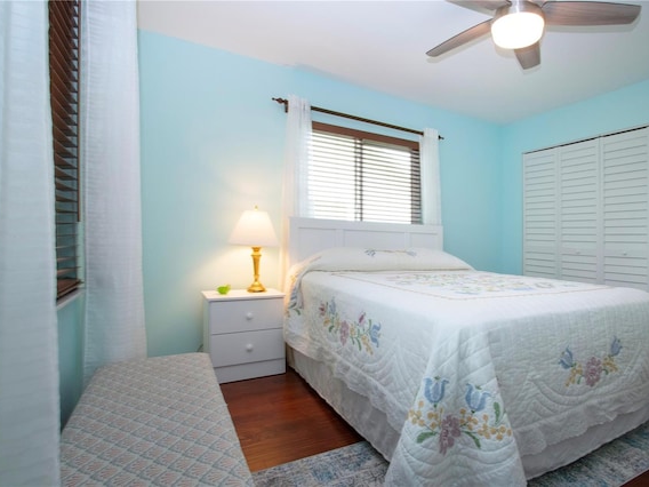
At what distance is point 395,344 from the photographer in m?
1.31

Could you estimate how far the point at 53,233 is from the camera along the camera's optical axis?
45cm

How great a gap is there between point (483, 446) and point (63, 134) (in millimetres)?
1877

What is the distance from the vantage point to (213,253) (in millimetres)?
2638

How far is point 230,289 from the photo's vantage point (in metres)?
2.64

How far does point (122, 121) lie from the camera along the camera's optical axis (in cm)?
157

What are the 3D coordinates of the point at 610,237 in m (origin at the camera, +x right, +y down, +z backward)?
(2.64, -0.06, -3.10)

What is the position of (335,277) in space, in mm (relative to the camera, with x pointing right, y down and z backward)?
(72, 219, -2212)

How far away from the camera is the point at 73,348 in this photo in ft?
4.72

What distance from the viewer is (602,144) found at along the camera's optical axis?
316 centimetres

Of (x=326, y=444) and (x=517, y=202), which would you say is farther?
(x=517, y=202)

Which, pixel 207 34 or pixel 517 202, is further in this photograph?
pixel 517 202

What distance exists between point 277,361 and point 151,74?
2.25 meters

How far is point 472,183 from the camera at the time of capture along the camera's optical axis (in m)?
3.93

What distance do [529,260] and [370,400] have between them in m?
3.19

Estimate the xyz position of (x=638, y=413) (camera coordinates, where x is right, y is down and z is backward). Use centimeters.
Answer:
(152, 82, -162)

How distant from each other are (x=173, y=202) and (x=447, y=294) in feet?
6.62

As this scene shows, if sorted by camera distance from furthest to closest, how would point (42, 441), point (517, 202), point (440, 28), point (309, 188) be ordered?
point (517, 202) > point (309, 188) > point (440, 28) > point (42, 441)

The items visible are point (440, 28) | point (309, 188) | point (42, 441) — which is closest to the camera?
point (42, 441)

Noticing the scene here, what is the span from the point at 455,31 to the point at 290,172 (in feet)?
5.04

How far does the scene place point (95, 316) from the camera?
1496mm

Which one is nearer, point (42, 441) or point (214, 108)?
point (42, 441)

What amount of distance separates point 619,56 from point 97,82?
349 cm
